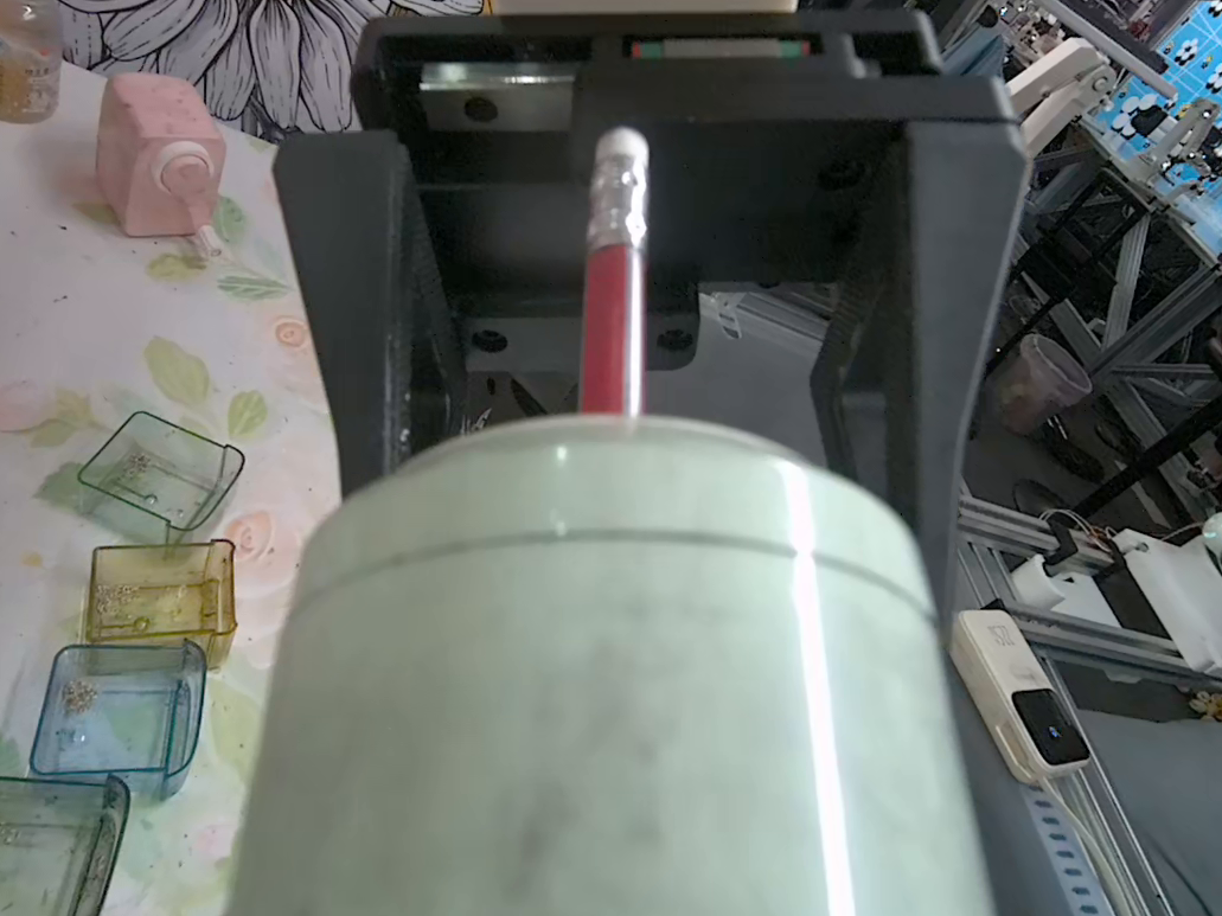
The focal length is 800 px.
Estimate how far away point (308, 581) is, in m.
0.06
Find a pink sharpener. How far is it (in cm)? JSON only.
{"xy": [157, 130], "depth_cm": 48.6}
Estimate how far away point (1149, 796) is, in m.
0.77
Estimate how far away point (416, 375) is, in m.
0.14
